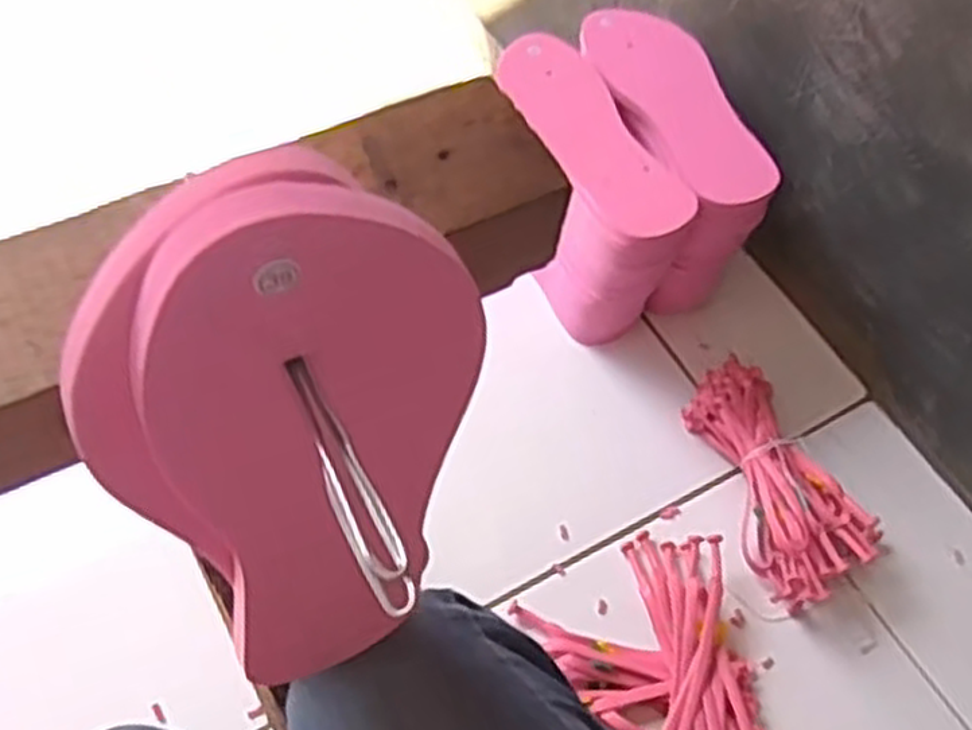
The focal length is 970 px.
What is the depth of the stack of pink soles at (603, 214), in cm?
90.5
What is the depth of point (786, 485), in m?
0.810
